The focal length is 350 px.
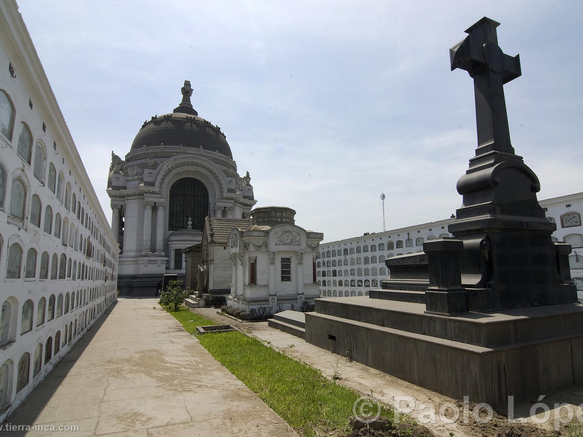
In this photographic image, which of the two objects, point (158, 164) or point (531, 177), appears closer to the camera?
point (531, 177)

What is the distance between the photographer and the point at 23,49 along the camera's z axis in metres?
4.14

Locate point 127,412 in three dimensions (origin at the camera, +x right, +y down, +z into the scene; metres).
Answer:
(-2.03, 2.41, 4.42)

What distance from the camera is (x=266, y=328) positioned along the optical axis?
38.0ft

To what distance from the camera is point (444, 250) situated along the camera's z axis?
16.9ft

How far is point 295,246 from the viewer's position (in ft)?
49.2

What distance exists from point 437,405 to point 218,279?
1665 cm

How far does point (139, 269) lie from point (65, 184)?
98.3 ft

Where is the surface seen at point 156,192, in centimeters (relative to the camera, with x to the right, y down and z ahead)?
(-1386, -272, 3666)

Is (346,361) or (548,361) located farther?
(346,361)

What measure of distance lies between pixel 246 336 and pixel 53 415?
5.93 m

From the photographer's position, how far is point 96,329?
39.2 feet

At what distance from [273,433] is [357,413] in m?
1.04

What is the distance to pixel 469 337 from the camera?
14.7 feet

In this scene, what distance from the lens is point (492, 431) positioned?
11.7 ft

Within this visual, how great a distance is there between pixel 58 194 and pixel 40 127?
1.80 meters

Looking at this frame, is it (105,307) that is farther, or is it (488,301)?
(105,307)

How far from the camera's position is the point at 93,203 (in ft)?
38.8

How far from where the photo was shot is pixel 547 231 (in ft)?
19.6

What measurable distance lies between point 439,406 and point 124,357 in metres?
6.48

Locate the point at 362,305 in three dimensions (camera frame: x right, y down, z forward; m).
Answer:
(1.35, 1.66, 6.69)

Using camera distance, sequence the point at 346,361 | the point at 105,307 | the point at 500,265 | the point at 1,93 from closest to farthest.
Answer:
1. the point at 1,93
2. the point at 500,265
3. the point at 346,361
4. the point at 105,307

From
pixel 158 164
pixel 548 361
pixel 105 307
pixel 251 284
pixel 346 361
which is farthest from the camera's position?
pixel 158 164
